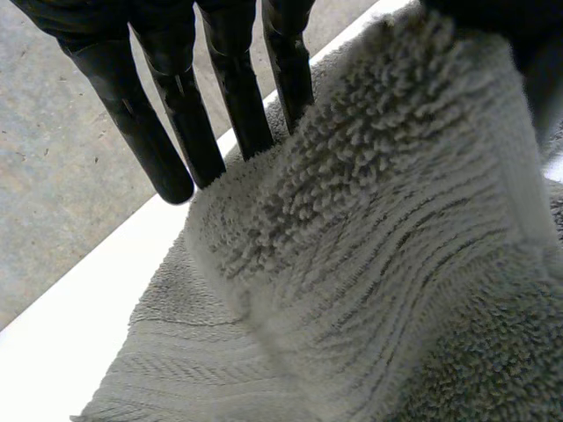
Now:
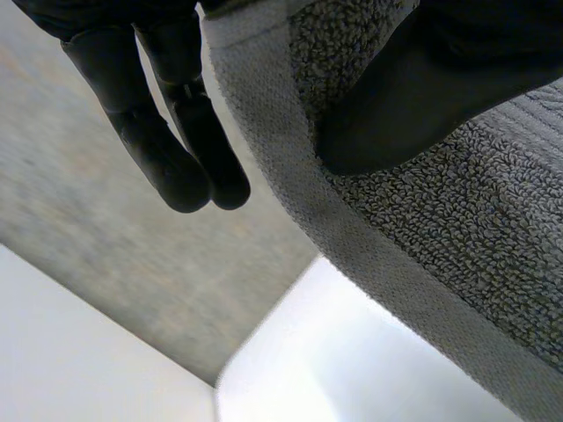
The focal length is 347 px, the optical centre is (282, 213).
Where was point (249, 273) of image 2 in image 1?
[26, 236]
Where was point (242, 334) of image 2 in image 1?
[14, 307]
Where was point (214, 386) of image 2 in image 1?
out of view
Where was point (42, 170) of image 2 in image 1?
out of view
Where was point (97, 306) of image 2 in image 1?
out of view
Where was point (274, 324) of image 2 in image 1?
[48, 298]
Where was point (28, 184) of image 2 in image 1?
out of view
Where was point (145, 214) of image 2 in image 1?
out of view
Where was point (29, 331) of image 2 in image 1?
out of view
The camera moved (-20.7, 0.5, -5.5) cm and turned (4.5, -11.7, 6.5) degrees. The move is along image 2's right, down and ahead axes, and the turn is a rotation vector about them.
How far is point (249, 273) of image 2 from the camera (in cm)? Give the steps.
Same point in image 1: (26, 236)
Lens distortion: small
With the camera's turn undone = (26, 236) rotated by (-4.5, 11.7, -6.5) degrees = (125, 282)
Disparity in x = 125 - 249 = -124 px
Pixels from centre = 125 - 282 = -157 px
Depth = (focal length · move right - pixels from centre · move ahead) / disparity = (347 · (-20.7) - (-157) · (-5.5)) / (-124) = (-7182.9 - 863.5) / (-124) = -8046.4 / (-124) = 64.9 cm
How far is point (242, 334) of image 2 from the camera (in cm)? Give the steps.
Same point in image 1: (14, 307)
Lens distortion: small
With the camera's turn undone = (14, 307) rotated by (-4.5, 11.7, -6.5) degrees = (120, 347)
Disparity in x = 120 - 242 = -122 px
Pixels from centre = 120 - 282 = -162 px
Depth = (focal length · move right - pixels from centre · move ahead) / disparity = (347 · (-20.7) - (-162) · (-5.5)) / (-122) = (-7182.9 - 891) / (-122) = -8073.9 / (-122) = 66.2 cm
